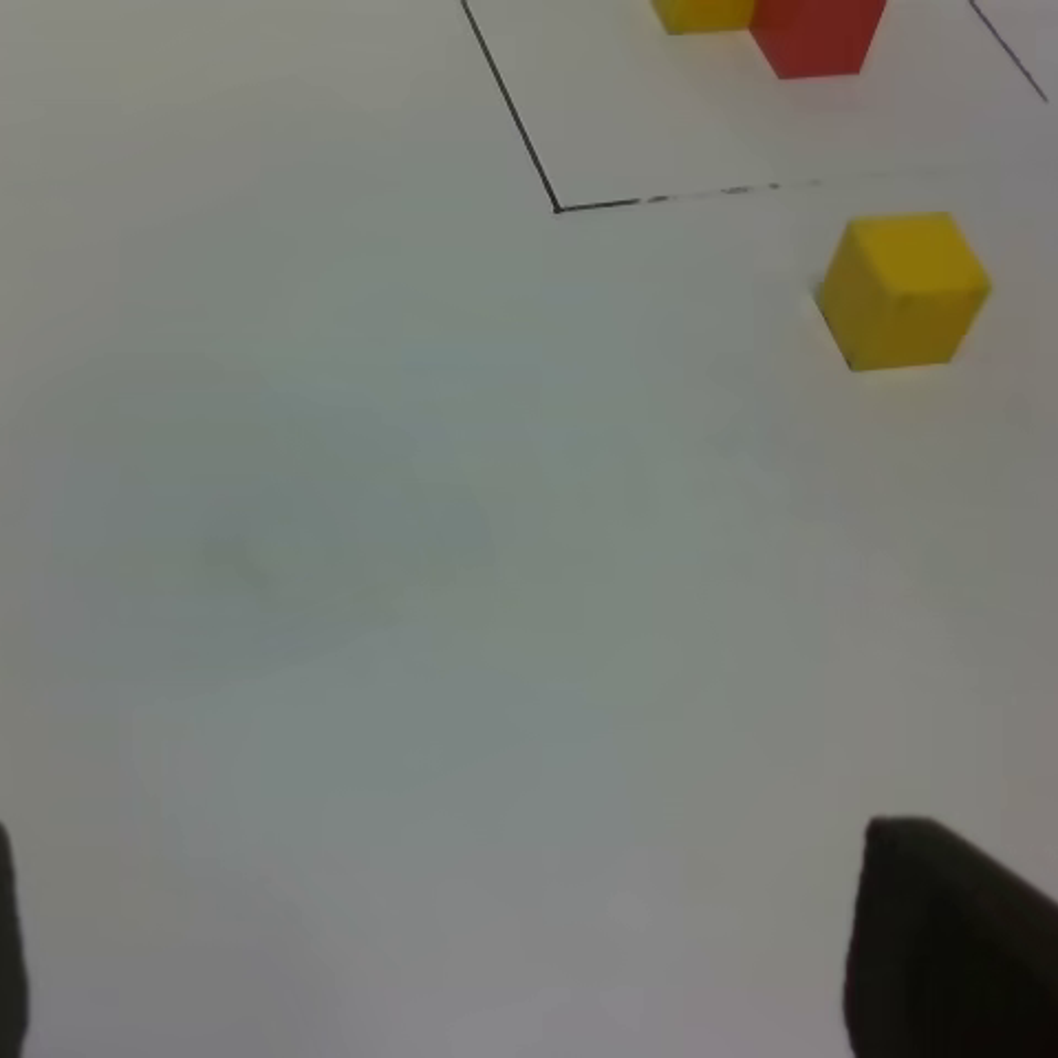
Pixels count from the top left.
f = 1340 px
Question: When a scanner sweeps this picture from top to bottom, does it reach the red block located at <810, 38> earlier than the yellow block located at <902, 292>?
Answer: yes

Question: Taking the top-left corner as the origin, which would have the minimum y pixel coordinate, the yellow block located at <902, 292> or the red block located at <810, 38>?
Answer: the red block

